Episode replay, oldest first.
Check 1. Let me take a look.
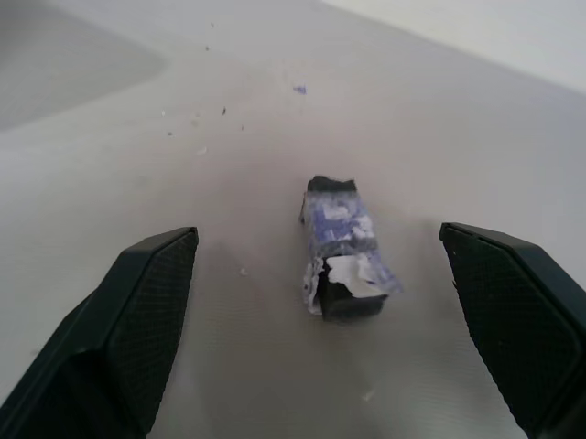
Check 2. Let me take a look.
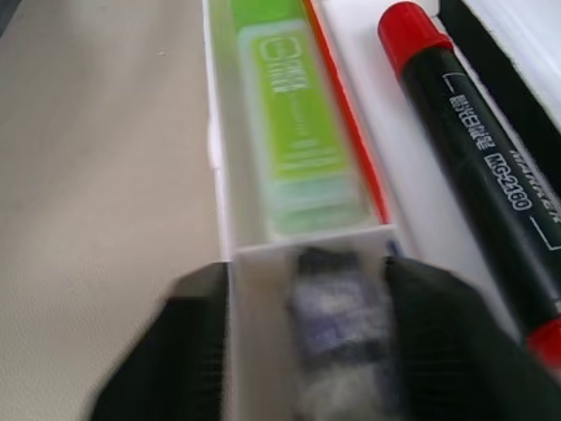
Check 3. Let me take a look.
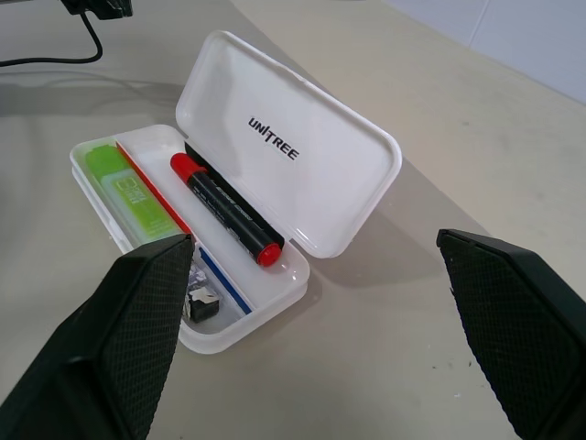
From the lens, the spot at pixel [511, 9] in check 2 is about 167 millimeters away.
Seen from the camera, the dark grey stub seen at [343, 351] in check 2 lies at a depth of 94 millimeters.
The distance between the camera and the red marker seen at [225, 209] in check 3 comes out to 259 millimeters.
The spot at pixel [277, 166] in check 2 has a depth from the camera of 131 millimeters.
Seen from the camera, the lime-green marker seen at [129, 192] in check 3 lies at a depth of 262 millimeters.
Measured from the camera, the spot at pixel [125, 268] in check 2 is 136 millimeters away.
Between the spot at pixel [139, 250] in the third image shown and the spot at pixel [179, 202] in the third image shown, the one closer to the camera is the spot at pixel [139, 250] in the third image shown.
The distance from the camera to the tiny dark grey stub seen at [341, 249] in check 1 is 92 millimeters.
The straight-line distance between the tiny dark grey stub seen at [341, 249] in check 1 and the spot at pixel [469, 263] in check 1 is 31 millimeters.
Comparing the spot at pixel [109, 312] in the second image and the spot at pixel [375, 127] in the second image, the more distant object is the spot at pixel [375, 127] in the second image.
